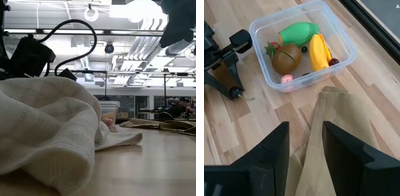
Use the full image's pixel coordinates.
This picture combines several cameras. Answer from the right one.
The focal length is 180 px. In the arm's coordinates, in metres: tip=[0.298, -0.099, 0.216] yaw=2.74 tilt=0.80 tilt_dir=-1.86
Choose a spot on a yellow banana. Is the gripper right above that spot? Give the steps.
Yellow banana: pixel (319, 51)
Going straight down, the gripper lands at: (311, 161)
Offset right in the image ≈ 0.026 m
Offset up in the image ≈ 0.204 m
Image right, in the arm's axes = (cos(yaw), sin(yaw)) = (cos(2.74), sin(2.74)) = (-0.920, 0.391)
Image up, in the arm's axes = (-sin(yaw), cos(yaw)) = (-0.391, -0.920)
Move = offset right · image right + offset up · image up = 0.026 · (-0.920, 0.391) + 0.204 · (-0.391, -0.920) = (-0.104, -0.178) m
Goal = tip + move = (0.298, -0.099) + (-0.104, -0.178) = (0.194, -0.277) m
Length of the move = √((-0.104)² + (-0.178)²) = 0.206 m
Lined up (within 0.02 m)? 0.206 ≥ 0.02, so no
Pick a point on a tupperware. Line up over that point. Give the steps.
Tupperware: pixel (301, 46)
Going straight down, the gripper lands at: (311, 161)
Offset right in the image ≈ -0.012 m
Offset up in the image ≈ 0.240 m
Image right, in the arm's axes = (cos(yaw), sin(yaw)) = (cos(2.74), sin(2.74)) = (-0.920, 0.391)
Image up, in the arm's axes = (-sin(yaw), cos(yaw)) = (-0.391, -0.920)
Move = offset right · image right + offset up · image up = -0.012 · (-0.920, 0.391) + 0.240 · (-0.391, -0.920) = (-0.083, -0.225) m
Goal = tip + move = (0.298, -0.099) + (-0.083, -0.225) = (0.215, -0.324) m
Length of the move = √((-0.083)² + (-0.225)²) = 0.240 m
Lined up already (within 0.02 m)? 0.240 ≥ 0.02, so no
